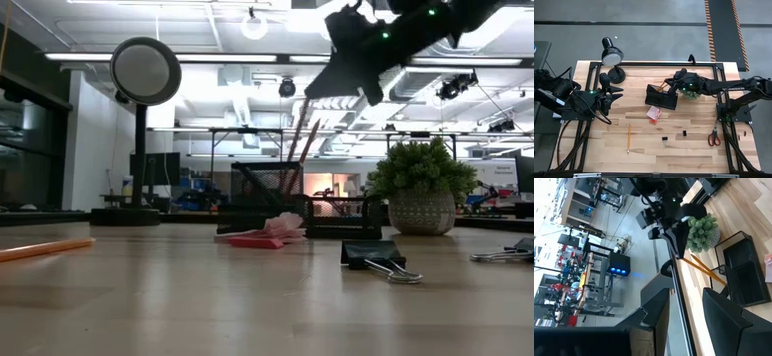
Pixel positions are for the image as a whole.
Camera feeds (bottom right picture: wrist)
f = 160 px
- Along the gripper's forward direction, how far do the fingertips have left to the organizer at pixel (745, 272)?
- Roughly 34.2 centimeters
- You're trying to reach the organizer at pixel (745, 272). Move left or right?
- Right
